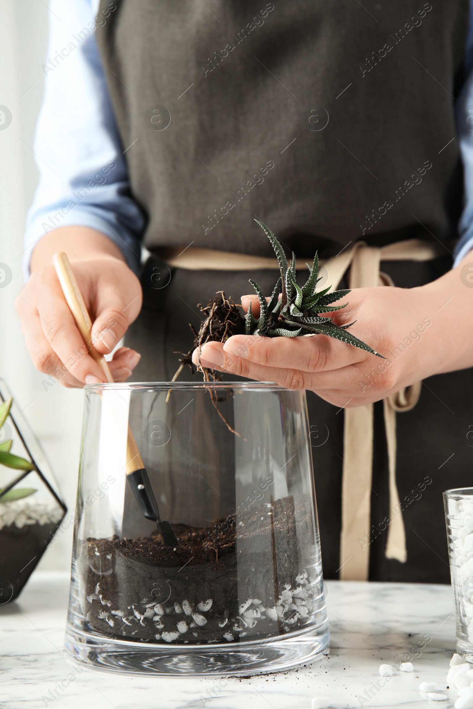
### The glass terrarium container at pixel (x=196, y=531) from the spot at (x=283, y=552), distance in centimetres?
6.3

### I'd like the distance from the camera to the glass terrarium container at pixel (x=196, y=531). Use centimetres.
50.9

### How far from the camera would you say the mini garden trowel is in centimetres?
52.2

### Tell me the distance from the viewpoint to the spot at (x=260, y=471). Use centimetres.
52.5

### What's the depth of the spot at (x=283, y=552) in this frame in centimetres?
53.1

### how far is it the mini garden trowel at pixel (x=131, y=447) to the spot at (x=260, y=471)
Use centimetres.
8.4

